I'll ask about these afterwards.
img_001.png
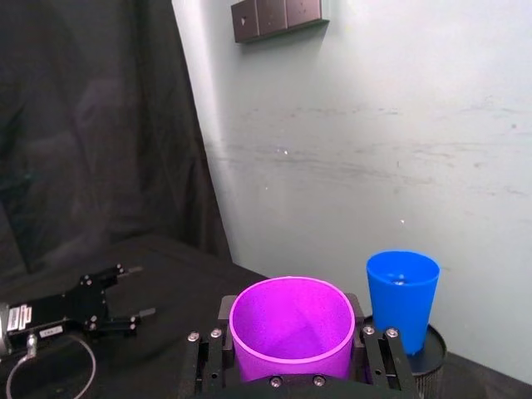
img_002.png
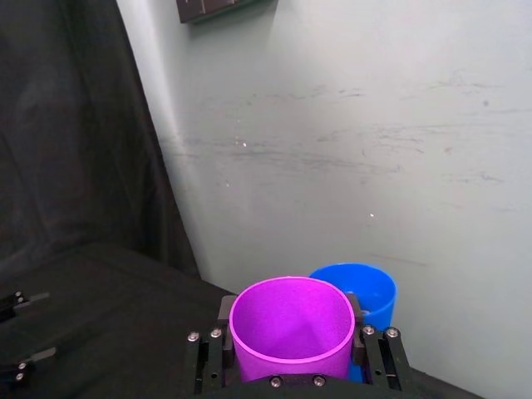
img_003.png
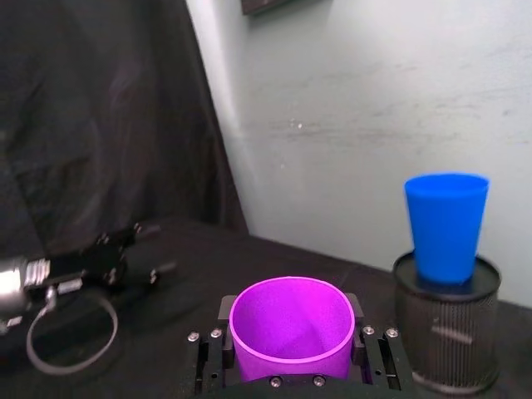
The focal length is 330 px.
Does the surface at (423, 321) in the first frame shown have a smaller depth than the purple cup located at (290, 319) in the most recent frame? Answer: no
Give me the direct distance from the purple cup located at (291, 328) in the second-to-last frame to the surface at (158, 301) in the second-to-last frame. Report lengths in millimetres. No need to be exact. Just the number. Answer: 431
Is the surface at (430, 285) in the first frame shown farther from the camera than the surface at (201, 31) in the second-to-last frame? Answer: no
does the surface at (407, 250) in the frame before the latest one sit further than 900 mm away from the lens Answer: no
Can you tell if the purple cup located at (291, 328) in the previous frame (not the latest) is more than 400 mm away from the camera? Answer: no
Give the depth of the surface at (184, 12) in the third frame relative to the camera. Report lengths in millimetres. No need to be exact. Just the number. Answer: 884
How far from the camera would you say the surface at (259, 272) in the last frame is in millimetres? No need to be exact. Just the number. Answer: 534
